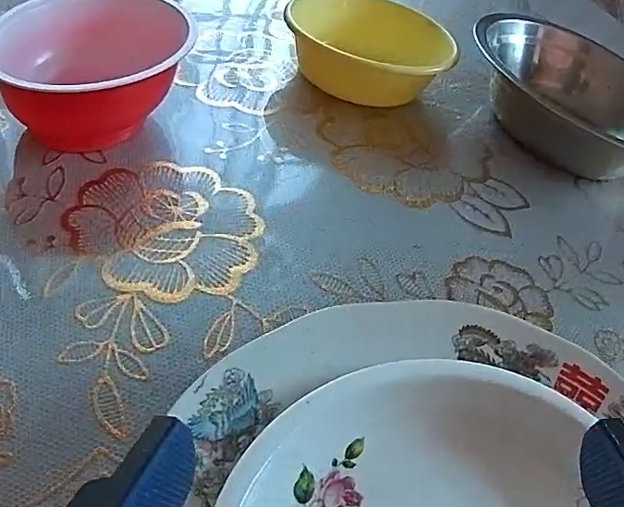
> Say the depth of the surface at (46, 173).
~26.1 centimetres
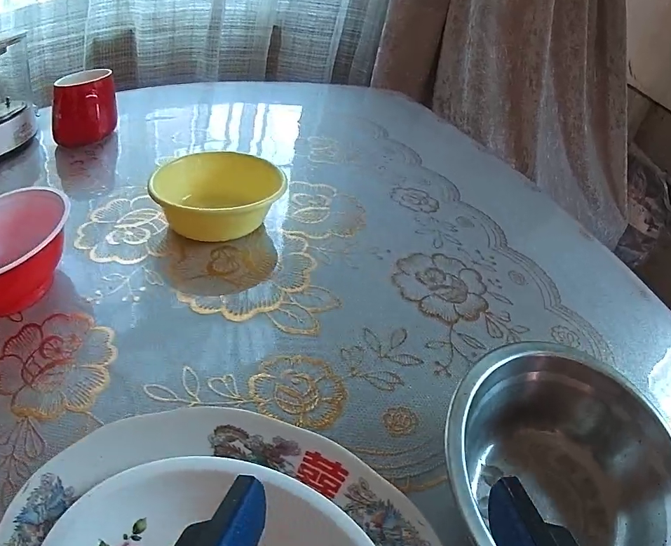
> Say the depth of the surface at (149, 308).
~27.3 centimetres
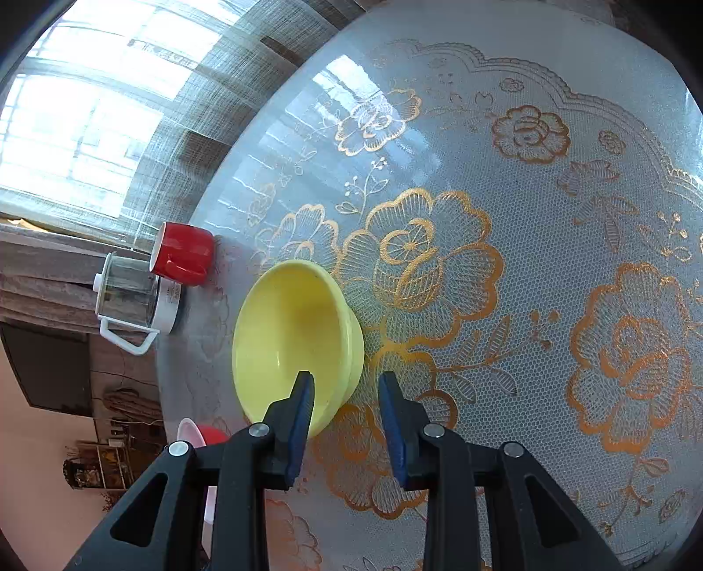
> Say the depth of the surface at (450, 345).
~13.1 centimetres
